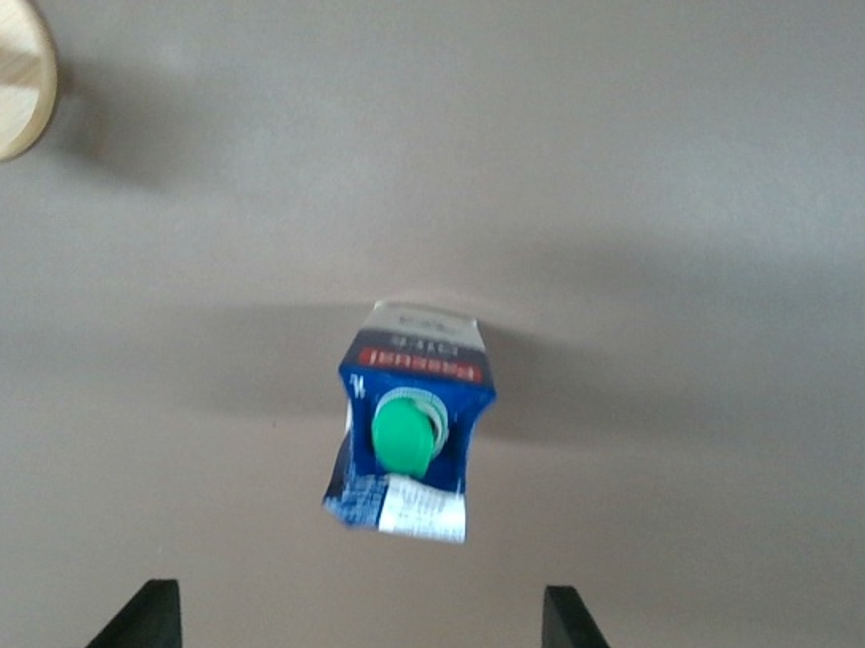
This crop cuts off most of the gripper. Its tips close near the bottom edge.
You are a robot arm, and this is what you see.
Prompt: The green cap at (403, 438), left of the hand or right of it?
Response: right

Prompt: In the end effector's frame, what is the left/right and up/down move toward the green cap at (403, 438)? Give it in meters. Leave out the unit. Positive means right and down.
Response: [0.011, -0.032]

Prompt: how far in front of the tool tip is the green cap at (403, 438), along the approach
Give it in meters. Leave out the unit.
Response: 0.097

